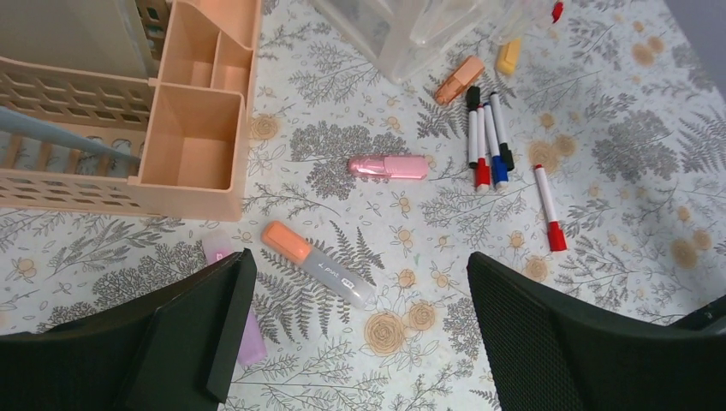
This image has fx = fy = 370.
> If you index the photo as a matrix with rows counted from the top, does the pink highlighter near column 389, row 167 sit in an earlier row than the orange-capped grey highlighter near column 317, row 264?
yes
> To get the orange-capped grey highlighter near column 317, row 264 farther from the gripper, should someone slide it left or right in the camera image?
left
